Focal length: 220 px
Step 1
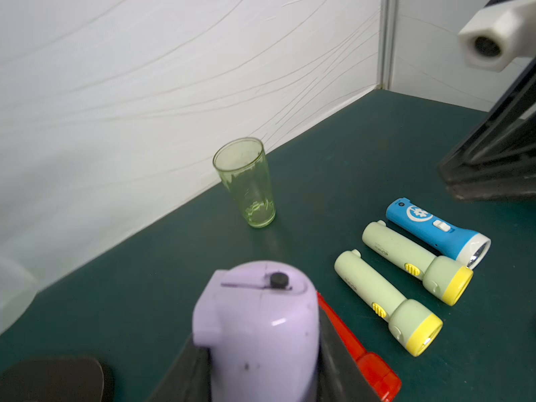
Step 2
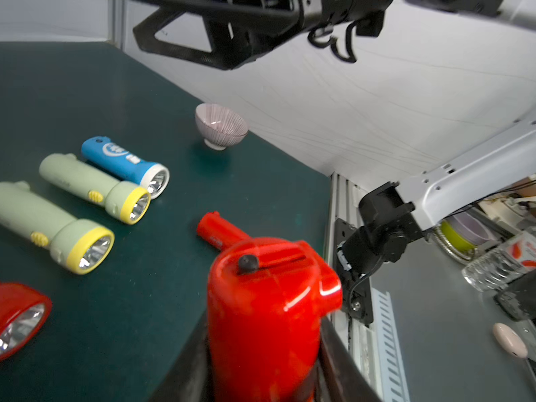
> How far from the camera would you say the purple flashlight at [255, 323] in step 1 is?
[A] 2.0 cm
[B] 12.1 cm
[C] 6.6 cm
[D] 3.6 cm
C
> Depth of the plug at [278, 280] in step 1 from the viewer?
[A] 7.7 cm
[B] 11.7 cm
A
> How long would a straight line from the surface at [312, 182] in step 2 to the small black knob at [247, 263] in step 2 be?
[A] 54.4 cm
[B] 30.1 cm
A
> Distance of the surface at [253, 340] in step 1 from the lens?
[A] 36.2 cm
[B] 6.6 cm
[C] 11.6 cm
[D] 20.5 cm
B
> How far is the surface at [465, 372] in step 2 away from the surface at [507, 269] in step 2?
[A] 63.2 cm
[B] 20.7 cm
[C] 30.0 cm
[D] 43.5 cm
C
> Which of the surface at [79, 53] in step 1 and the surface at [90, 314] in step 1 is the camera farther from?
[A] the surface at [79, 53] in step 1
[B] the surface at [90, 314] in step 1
B
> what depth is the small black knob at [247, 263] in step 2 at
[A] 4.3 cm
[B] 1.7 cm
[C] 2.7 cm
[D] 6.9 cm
D
